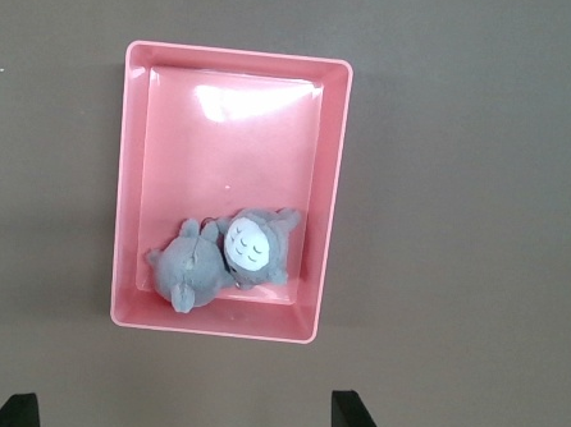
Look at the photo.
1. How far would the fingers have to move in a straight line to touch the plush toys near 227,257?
Approx. 44.7 cm.
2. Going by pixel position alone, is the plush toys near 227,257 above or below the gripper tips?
Above.
